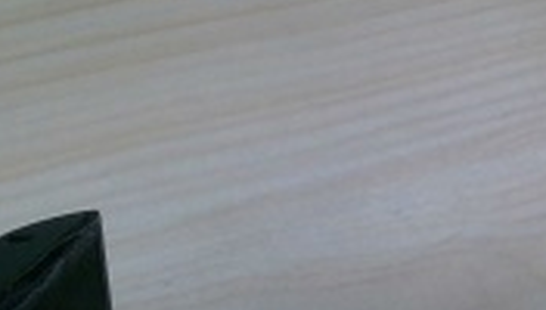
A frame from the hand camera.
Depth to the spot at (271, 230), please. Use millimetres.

I'd say 188 mm.

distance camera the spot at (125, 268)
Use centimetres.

Depth: 18.6 cm.

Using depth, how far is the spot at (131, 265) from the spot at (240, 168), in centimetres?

Just about 4.0 cm.

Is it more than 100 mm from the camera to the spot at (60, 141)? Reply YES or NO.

YES

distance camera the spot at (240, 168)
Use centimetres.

Looks like 19.7 cm.

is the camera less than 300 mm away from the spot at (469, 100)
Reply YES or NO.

YES

